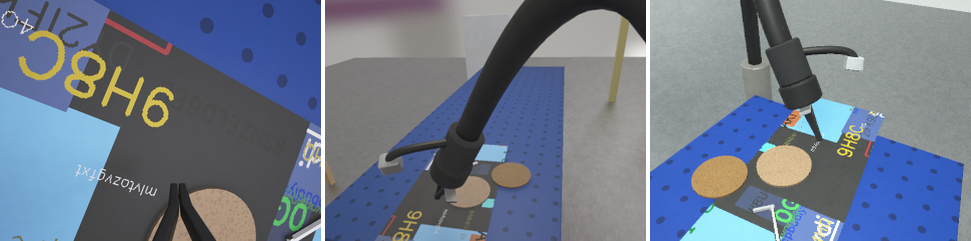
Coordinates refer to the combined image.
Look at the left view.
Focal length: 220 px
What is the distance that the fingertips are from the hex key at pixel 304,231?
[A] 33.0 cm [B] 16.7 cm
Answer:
B
